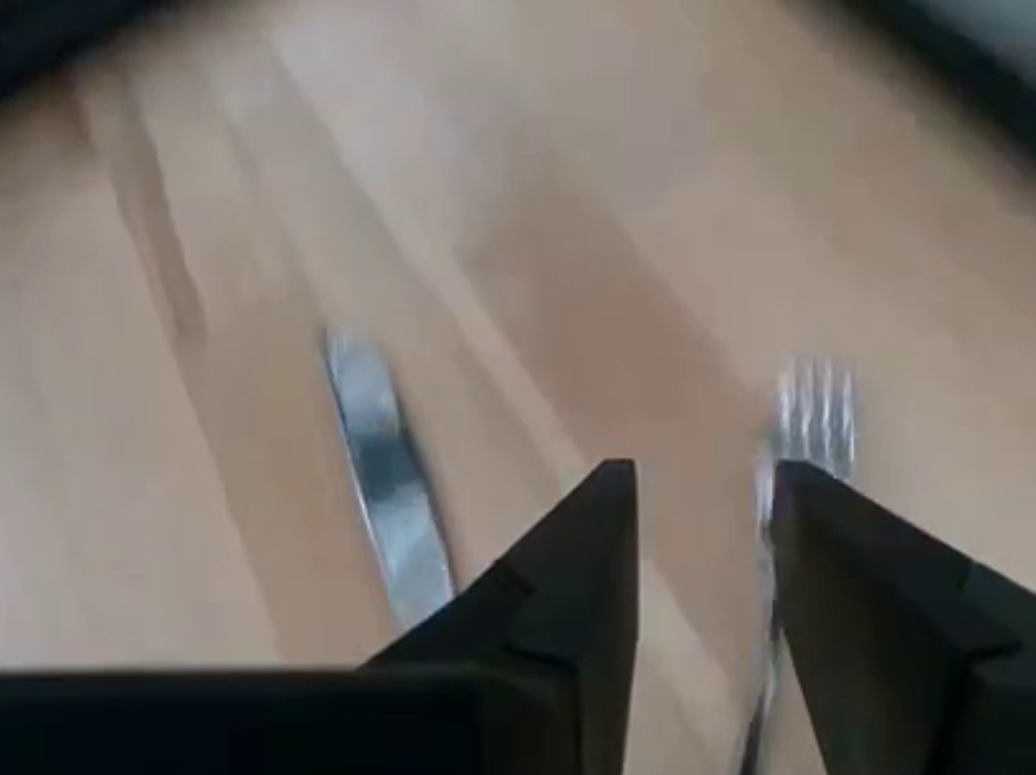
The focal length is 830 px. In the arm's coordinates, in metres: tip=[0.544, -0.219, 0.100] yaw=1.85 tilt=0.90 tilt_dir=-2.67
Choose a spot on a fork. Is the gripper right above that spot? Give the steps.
Fork: at (809, 421)
Where the gripper would land: (770, 646)
Error right in the image ≈ 0.014 m
Error up in the image ≈ 0.054 m
Image right, in the arm's axes = (cos(yaw), sin(yaw)) = (cos(1.85), sin(1.85)) = (-0.276, 0.961)
Image up, in the arm's axes = (-sin(yaw), cos(yaw)) = (-0.961, -0.276)
Move = error right × image right + error up × image up = 0.014 × (-0.276, 0.961) + 0.054 × (-0.961, -0.276) = (-0.056, -0.001) m
New position = tip + move = (0.544, -0.219) + (-0.056, -0.001) = (0.488, -0.220) m
Length of the move = √((-0.056)² + (-0.001)²) = 0.056 m
Lined up (within 0.02 m)? 0.056 ≥ 0.02, so no
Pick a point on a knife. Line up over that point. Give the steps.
Knife: at (383, 482)
Where the gripper would land: (770, 646)
Error right in the image ≈ -0.102 m
Error up in the image ≈ 0.047 m
Image right, in the arm's axes = (cos(yaw), sin(yaw)) = (cos(1.85), sin(1.85)) = (-0.276, 0.961)
Image up, in the arm's axes = (-sin(yaw), cos(yaw)) = (-0.961, -0.276)
Move = error right × image right + error up × image up = -0.102 × (-0.276, 0.961) + 0.047 × (-0.961, -0.276) = (-0.017, -0.111) m
New position = tip + move = (0.544, -0.219) + (-0.017, -0.111) = (0.527, -0.330) m
Length of the move = √((-0.017)² + (-0.111)²) = 0.112 m
Already lined up (within 0.02 m)? 0.112 ≥ 0.02, so no
